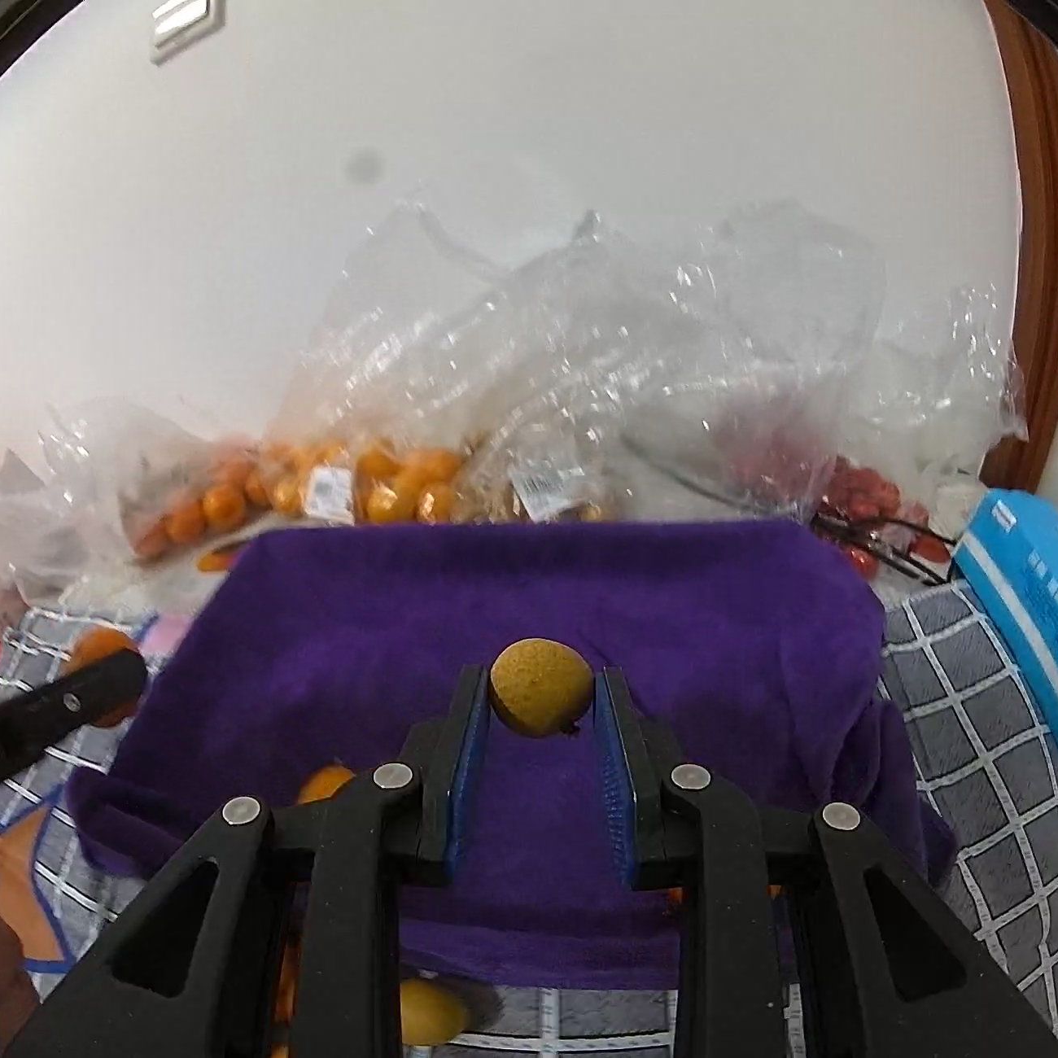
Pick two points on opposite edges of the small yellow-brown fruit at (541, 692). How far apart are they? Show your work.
True size: about 2.3 cm
Endpoints: (541, 639), (541, 737)
Size in the image = 737 - 639 = 98 px
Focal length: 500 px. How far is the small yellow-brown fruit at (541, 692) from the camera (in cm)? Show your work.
Depth = focal length * true size / size in the image = 500 * 2.3 / 98 = 11.7 cm
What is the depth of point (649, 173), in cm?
28.2
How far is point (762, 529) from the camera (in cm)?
25.1
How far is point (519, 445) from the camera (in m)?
0.303
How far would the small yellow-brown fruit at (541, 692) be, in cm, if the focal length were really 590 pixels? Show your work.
Depth = focal length * true size / size in the image = 590 * 2.3 / 98 = 13.8 cm
